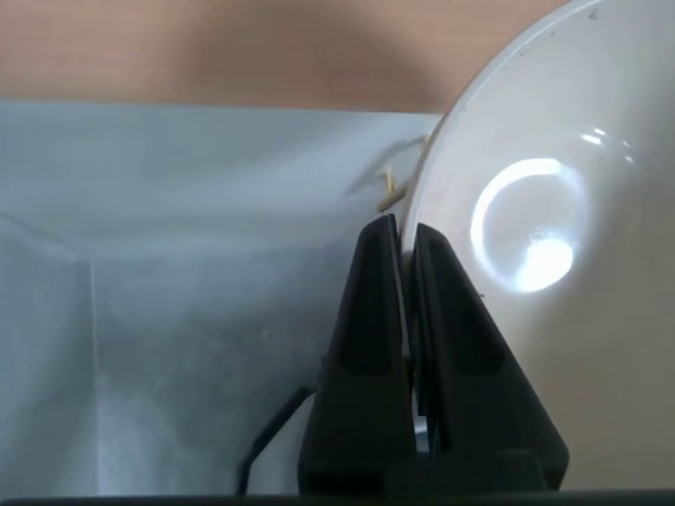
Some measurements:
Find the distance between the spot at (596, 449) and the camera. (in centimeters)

14.6

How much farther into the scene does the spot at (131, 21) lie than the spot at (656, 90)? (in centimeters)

2.9

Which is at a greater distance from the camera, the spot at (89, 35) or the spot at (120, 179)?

spot at (120, 179)

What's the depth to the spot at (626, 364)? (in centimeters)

16.1

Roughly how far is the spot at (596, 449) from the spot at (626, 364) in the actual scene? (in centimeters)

3.5

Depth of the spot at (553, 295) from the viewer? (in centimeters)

17.7

